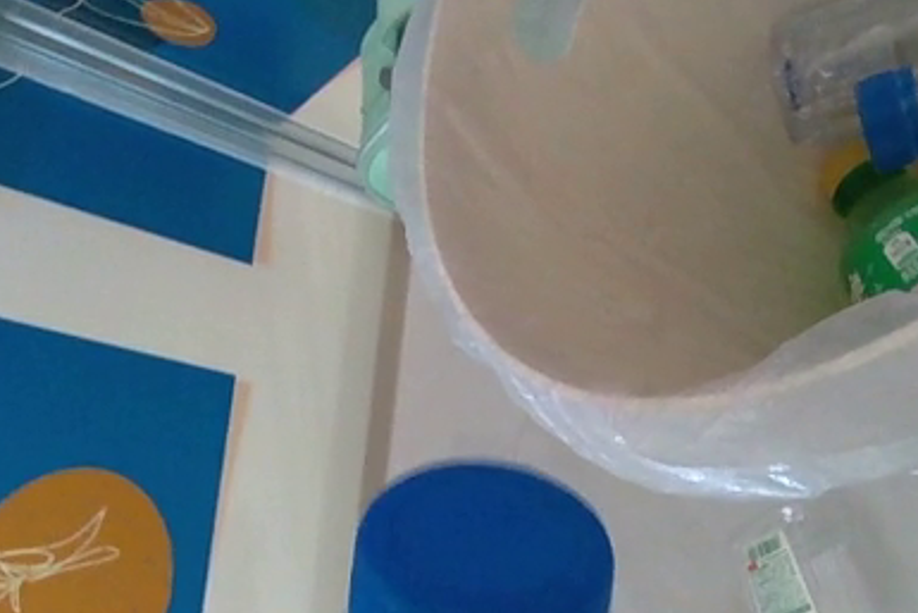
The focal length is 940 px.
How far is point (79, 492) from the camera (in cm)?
76.3
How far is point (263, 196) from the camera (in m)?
0.898
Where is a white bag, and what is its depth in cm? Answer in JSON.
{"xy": [623, 239], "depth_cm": 34.2}
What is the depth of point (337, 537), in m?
0.902
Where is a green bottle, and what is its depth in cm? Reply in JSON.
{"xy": [904, 215], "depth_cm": 35.0}
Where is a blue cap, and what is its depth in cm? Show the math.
Pixel: (888, 101)
Edge pixels: (881, 72), (908, 166)
Apparent size = √((908 - 881)² + (166 - 72)²) = 98 px
Actual size ≈ 3.2 cm
Depth = focal length × actual size / apparent size = 940 × 3.2 / 98 = 30.7 cm
